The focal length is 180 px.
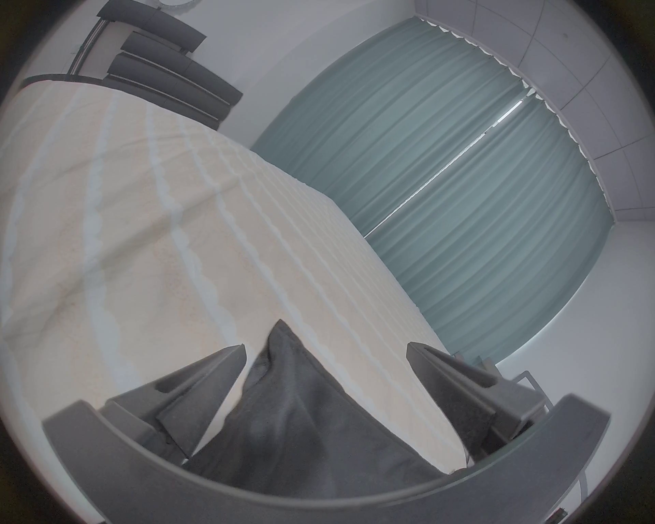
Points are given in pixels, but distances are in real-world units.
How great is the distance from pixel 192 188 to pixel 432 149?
1583 millimetres

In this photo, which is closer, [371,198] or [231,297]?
[231,297]

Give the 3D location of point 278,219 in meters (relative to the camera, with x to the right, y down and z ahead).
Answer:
(-0.085, -0.076, 0.306)

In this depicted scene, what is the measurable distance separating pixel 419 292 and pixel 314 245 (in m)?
1.242

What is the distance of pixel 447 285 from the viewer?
1210mm

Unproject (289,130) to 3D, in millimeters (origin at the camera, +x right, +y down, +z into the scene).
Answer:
(-378, -1352, 1543)

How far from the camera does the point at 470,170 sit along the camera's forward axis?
103.3 centimetres

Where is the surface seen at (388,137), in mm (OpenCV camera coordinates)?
(511, -1021, 1228)

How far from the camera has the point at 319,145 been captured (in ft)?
4.769

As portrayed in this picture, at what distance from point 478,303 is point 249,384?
1.650 meters

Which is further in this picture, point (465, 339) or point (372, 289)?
point (465, 339)

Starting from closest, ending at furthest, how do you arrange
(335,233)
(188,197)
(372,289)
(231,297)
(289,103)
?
(231,297)
(188,197)
(372,289)
(335,233)
(289,103)

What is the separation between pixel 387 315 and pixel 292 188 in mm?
479

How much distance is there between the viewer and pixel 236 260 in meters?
0.167

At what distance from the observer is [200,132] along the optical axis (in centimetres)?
27.8

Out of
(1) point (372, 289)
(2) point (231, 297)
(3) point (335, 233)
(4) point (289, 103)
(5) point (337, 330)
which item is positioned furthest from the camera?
(4) point (289, 103)

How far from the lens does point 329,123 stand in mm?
1388

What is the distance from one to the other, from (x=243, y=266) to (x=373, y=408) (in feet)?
0.705

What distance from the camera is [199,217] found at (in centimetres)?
15.7

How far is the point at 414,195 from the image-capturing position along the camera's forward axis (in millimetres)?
1225

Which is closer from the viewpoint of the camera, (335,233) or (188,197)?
(188,197)

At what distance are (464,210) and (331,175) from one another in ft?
3.686

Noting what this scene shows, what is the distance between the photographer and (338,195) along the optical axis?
1447 mm
